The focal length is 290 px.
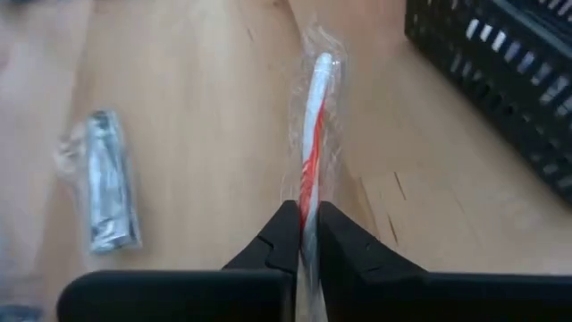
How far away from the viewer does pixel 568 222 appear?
12.0 centimetres

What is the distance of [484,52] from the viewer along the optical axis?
122mm

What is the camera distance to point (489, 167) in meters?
0.133

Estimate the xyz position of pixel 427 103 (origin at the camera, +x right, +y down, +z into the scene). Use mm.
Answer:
(76, -32, 153)

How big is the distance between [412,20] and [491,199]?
0.336 ft

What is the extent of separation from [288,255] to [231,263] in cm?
1.3

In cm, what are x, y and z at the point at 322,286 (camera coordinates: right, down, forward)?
(1.2, 3.9, 9.0)

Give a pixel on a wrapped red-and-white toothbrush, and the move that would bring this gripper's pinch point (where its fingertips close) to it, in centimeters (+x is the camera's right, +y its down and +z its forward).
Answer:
(313, 134), offset (0.3, -3.2, 3.0)

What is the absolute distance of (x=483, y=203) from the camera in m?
0.125

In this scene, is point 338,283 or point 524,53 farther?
point 524,53

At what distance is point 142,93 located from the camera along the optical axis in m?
0.163

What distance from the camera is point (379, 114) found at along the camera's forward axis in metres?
0.151

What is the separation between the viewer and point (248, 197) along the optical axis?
0.130m

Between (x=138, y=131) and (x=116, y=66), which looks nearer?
(x=138, y=131)

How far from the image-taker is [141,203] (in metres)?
0.131

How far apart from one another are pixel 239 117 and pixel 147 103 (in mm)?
53

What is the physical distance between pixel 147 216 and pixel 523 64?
0.536 feet

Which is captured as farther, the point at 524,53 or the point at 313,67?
the point at 313,67
